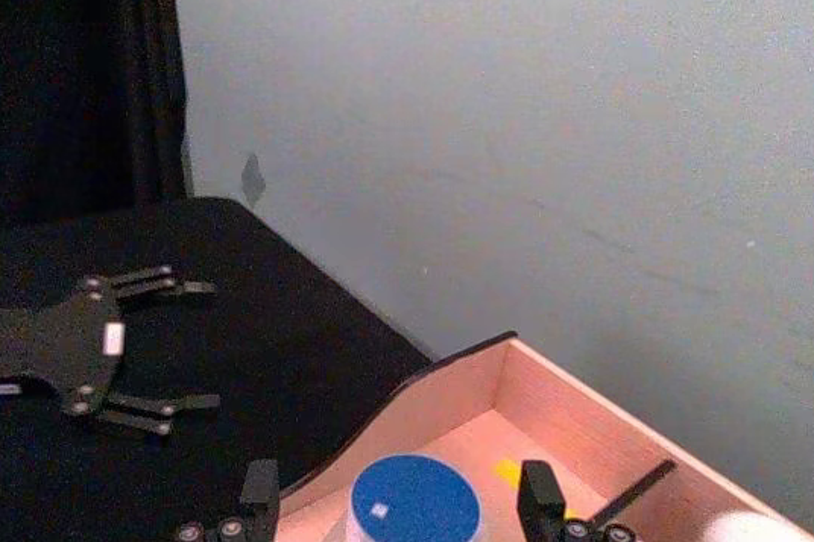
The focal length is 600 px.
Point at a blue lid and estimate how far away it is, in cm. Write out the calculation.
Location: (413, 503)
Edges: (353, 507), (479, 507)
Size in the image = 479 − 353 = 126 px
Actual size ≈ 4.9 cm
Depth = focal length × actual size ÷ size in the image = 600 × 4.9 ÷ 126 = 23.3 cm
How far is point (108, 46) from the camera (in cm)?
80.6
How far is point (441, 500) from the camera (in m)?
0.23
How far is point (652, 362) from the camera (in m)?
0.38
